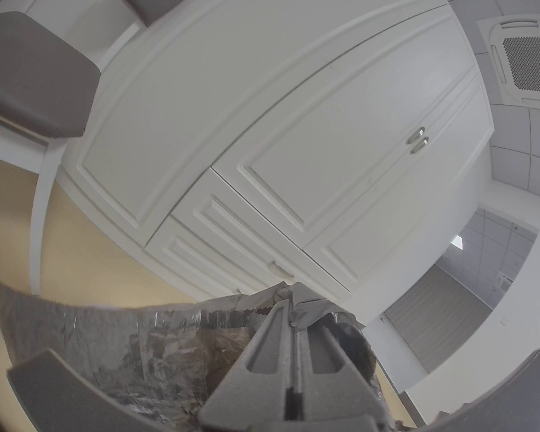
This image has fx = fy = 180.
Does the surface at (171, 277) sit beyond the 30 cm mark from the camera?

Yes

Nearer to camera: the surface at (248, 279), or the surface at (328, 167)?

surface at (328, 167)

How far off is the surface at (346, 74) from whoever took this picture, in cm?

40.4

